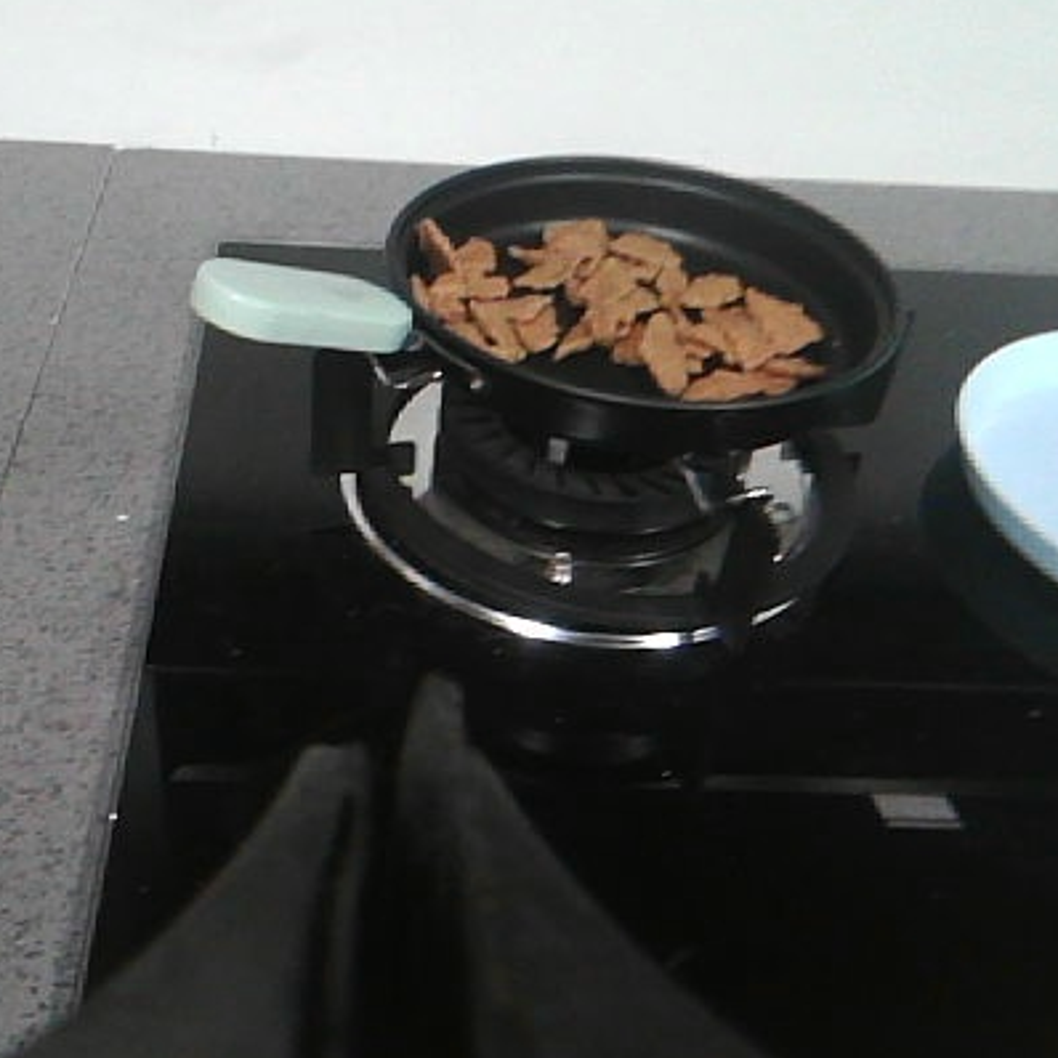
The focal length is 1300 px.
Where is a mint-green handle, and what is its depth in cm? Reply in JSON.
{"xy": [256, 301], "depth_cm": 32.7}
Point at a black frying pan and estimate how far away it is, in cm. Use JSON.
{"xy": [729, 227], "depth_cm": 47.4}
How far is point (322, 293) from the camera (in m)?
0.346
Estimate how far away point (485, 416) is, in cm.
44.2
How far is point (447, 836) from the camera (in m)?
0.102
